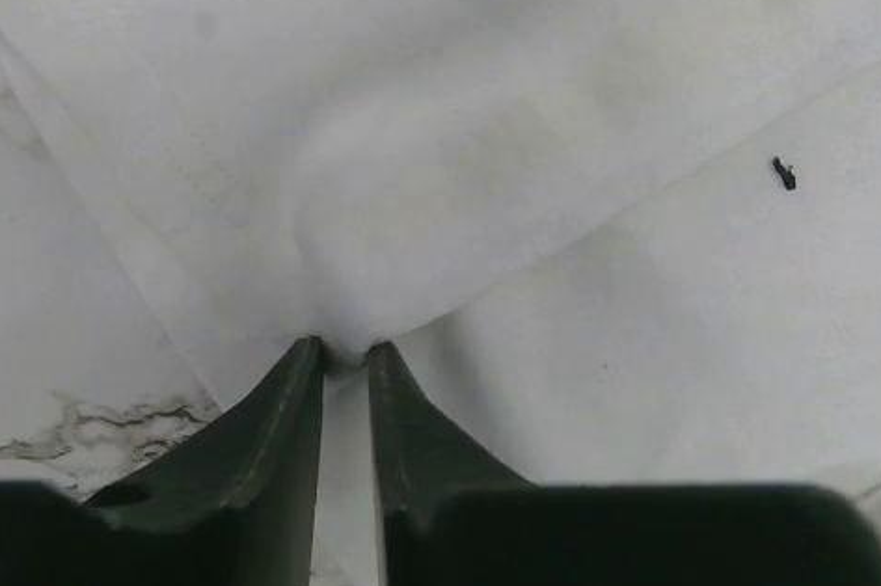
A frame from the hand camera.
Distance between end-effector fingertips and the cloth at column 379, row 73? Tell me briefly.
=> Something like 2.2 inches.
